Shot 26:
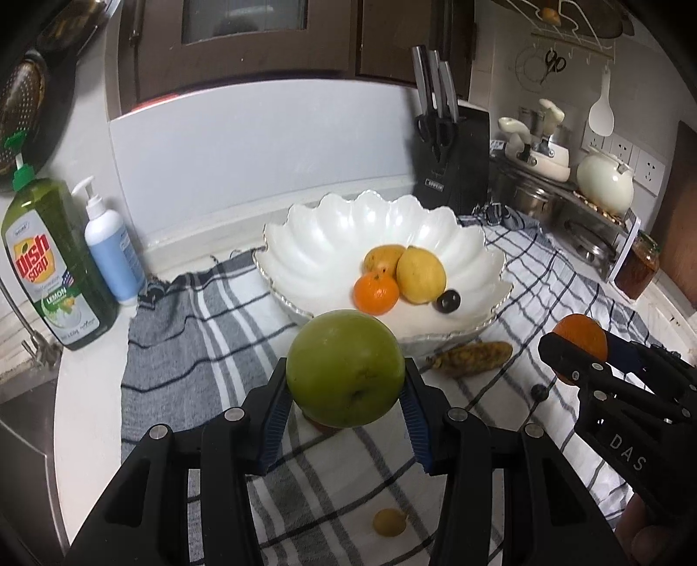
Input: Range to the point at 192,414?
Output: Estimated at 19.6 centimeters.
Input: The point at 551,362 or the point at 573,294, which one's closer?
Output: The nearer one is the point at 551,362.
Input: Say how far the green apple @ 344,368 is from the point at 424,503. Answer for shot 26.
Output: About 16.0 centimeters.
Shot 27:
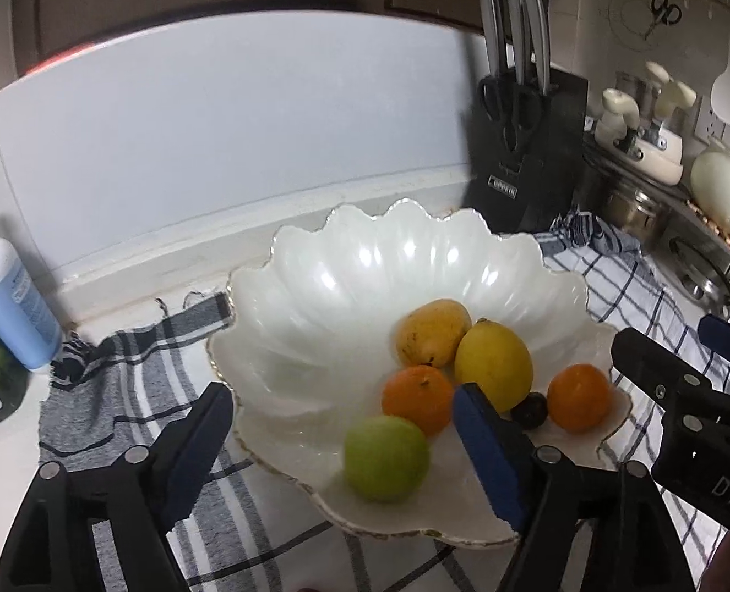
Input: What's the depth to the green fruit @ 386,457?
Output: Estimated at 15.4 centimeters.
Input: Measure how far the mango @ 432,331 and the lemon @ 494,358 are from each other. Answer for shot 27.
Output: Roughly 5.0 centimeters.
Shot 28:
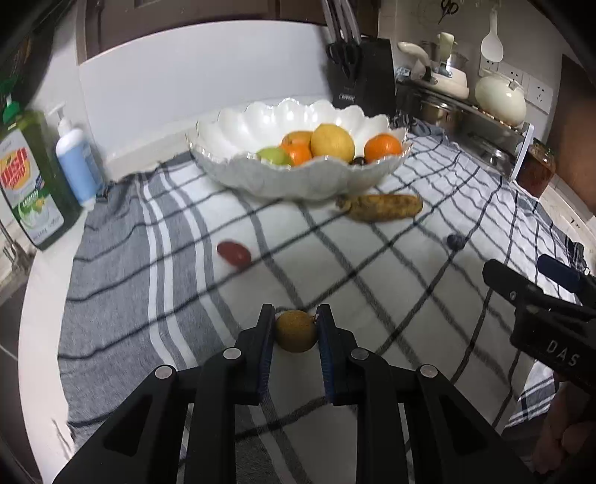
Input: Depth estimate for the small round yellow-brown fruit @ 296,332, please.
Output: The camera is 10.3 centimeters from the small round yellow-brown fruit @ 296,332.
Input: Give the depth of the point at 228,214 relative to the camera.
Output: Roughly 23.3 centimeters.
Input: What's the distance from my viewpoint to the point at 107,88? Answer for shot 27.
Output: Looks like 17.0 centimeters.
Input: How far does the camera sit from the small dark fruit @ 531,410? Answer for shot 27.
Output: Close to 20.2 centimeters.
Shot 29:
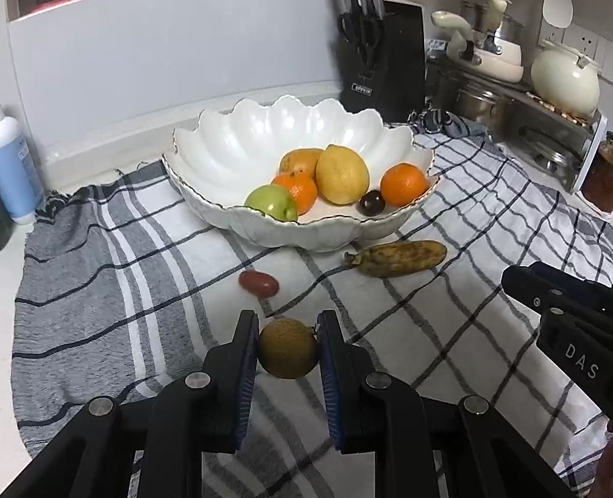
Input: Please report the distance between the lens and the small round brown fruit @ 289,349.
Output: 10.3 centimeters.
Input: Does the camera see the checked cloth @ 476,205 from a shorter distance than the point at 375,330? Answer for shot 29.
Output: nope
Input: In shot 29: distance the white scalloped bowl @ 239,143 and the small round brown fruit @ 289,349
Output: I'd say 34.7 centimeters.
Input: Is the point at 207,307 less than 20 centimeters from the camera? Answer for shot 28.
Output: yep
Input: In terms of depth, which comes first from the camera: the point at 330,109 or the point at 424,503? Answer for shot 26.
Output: The nearer one is the point at 424,503.
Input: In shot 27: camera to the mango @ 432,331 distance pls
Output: The mango @ 432,331 sits about 23.3 centimeters away.
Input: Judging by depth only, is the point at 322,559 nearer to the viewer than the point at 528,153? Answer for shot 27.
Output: yep
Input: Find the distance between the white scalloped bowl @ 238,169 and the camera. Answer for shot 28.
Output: Estimated at 18.4 centimeters.
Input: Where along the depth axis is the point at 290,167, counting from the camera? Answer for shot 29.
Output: I'd estimate 34.0 centimeters.
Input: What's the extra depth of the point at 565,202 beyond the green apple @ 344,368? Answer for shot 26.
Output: Roughly 37.2 centimeters farther from the camera.
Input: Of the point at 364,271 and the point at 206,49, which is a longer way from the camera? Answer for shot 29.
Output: It's the point at 206,49.
